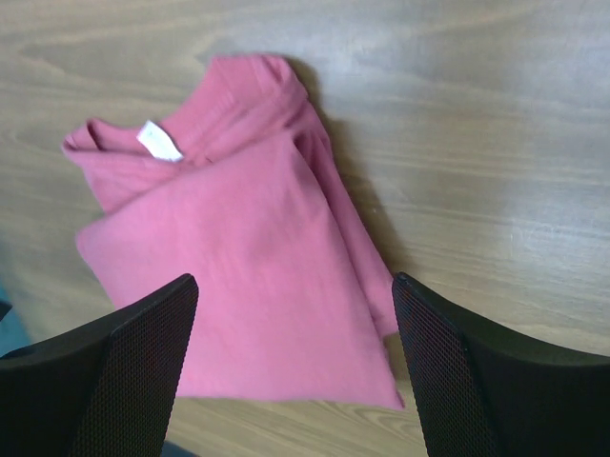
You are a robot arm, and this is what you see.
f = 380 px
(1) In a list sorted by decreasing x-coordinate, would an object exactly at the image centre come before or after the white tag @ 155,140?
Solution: before
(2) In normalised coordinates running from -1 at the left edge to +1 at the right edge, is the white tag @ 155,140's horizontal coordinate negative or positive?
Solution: negative
